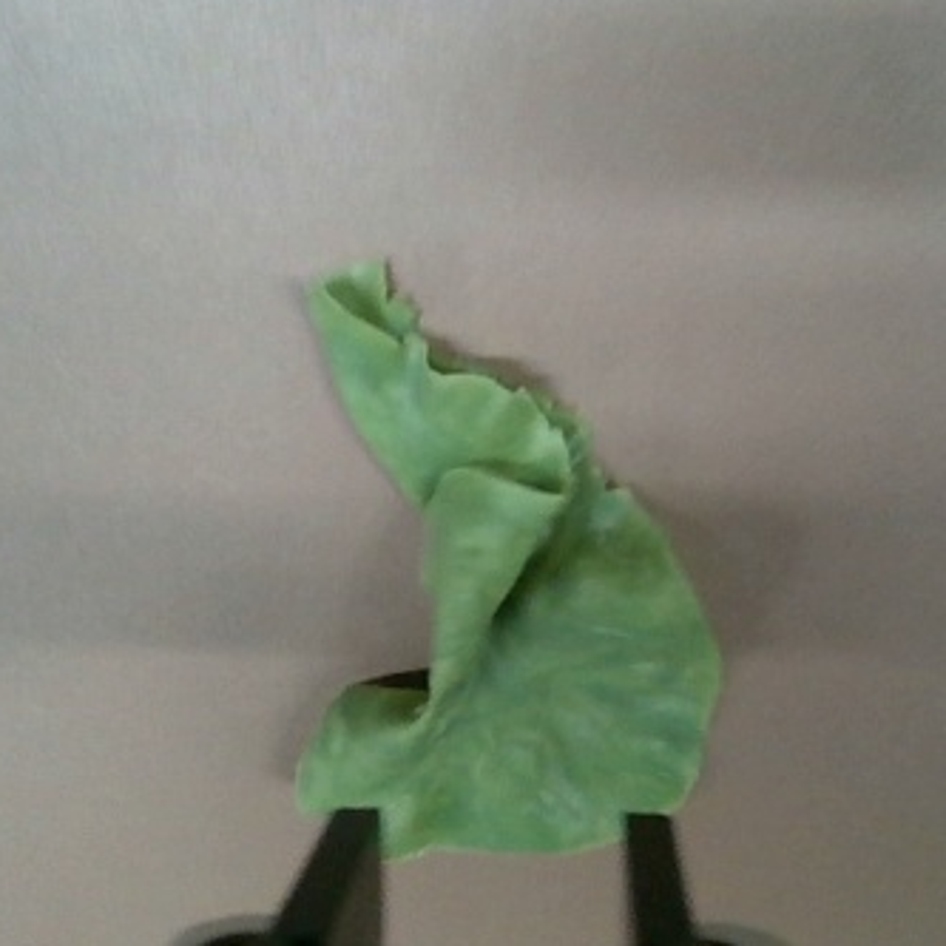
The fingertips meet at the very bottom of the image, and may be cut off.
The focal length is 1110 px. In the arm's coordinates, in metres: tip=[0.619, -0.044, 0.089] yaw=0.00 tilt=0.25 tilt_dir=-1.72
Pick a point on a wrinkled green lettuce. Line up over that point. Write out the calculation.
Wrinkled green lettuce: pixel (555, 720)
Spot straight below the gripper: (533, 658)
Offset right in the picture ≈ 0.005 m
Offset up in the picture ≈ -0.018 m
Picture right, in the arm's axes = (cos(yaw), sin(yaw)) = (cos(0.00), sin(0.00)) = (1.000, 0.000)
Picture up, in the arm's axes = (-sin(yaw), cos(yaw)) = (0.000, 1.000)
Move = offset right × picture right + offset up × picture up = 0.005 × (1.000, 0.000) + (-0.018) × (0.000, 1.000) = (0.005, -0.018) m
Target = tip + move = (0.619, -0.044) + (0.005, -0.018) = (0.624, -0.062) m
Distance to move = √(0.005² + (-0.018)²) = 0.019 m
Lined up to begin with (within 0.02 m)? 0.019 < 0.02, so yes
